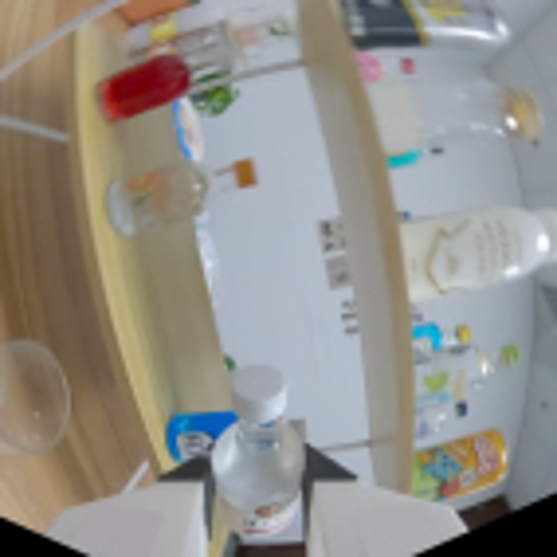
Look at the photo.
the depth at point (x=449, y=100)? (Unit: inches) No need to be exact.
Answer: Close to 7 inches.
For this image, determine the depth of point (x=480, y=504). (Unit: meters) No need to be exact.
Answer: About 2.26 meters from the camera.
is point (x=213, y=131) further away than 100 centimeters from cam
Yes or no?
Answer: yes
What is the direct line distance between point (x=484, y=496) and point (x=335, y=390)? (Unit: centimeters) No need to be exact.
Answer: roughly 206 centimeters
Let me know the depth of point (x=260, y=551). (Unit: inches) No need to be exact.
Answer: Around 90 inches.
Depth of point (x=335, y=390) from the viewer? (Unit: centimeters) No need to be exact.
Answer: Roughly 213 centimeters.
